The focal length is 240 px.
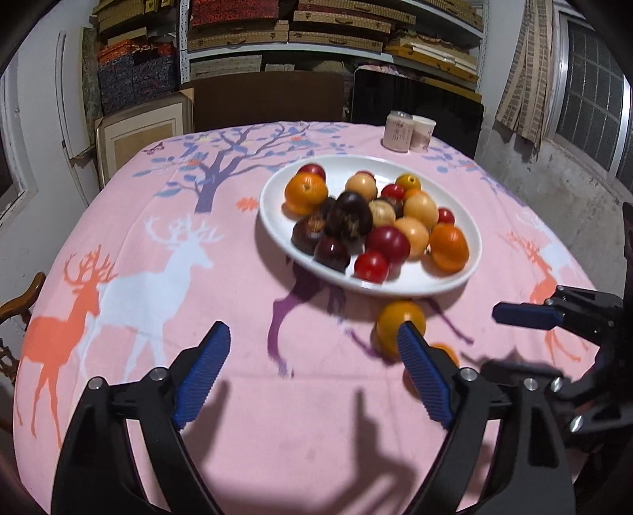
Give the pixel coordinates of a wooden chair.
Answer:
(17, 300)

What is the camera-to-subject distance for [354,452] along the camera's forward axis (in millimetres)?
118

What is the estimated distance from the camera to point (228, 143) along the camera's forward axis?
0.466m

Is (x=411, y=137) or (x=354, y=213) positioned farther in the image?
(x=411, y=137)

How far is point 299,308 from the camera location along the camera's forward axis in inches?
7.69

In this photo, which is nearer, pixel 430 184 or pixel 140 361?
pixel 140 361

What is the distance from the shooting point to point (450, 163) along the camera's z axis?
48.0 centimetres

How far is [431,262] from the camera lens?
23.3 cm

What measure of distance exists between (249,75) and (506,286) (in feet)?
4.499

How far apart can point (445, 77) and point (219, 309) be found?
1.806m

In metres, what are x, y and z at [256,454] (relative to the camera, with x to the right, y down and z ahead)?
(-0.035, 0.118, 0.112)

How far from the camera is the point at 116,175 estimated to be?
35.7cm

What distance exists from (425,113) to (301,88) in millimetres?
758

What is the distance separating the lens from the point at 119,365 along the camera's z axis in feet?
0.438

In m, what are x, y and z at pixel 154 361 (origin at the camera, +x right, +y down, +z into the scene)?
(-0.120, 0.075, 0.143)

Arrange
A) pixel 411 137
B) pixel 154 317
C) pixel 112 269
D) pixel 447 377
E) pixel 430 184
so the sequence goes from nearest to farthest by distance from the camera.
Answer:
pixel 447 377, pixel 154 317, pixel 112 269, pixel 430 184, pixel 411 137

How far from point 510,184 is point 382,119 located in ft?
3.252

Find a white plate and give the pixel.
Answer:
(276, 221)

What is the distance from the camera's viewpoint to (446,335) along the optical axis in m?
0.183
